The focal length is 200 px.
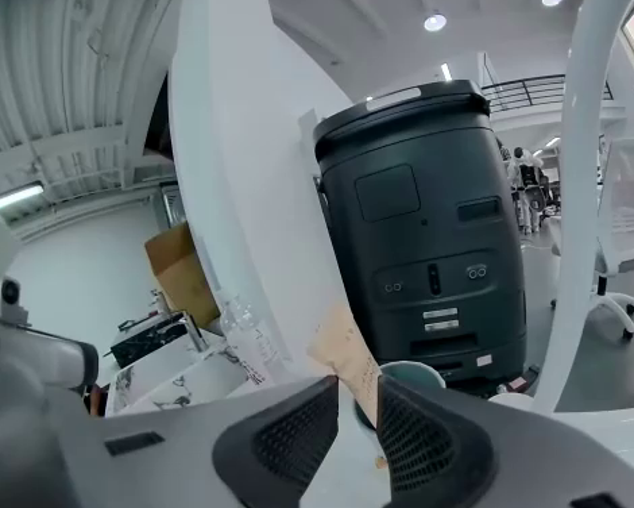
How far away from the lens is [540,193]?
209.8cm

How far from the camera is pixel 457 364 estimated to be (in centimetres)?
47.4

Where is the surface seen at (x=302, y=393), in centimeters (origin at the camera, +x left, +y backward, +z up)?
(0.8, -7.5, -5.8)

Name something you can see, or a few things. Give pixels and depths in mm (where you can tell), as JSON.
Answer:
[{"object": "white office chair", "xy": [626, 238]}, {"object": "large dark grey machine", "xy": [430, 223], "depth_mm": 455}]

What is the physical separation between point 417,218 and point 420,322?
0.29 meters

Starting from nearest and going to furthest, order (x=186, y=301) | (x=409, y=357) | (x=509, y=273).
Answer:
(x=509, y=273), (x=409, y=357), (x=186, y=301)

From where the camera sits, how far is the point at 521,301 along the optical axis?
1.311 ft

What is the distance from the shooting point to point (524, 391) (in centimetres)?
37.5

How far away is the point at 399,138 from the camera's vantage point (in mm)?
452

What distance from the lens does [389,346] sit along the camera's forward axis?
56.9 centimetres

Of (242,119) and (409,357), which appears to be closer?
(242,119)

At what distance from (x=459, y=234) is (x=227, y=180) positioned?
0.52 metres

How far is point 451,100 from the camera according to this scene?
36.1 cm

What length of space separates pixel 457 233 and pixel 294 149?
0.46 meters

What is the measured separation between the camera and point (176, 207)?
1.87 metres

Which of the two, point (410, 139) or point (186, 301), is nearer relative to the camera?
point (410, 139)

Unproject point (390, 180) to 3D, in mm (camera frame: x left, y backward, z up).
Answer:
(-178, -482, 189)

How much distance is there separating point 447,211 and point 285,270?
406 mm
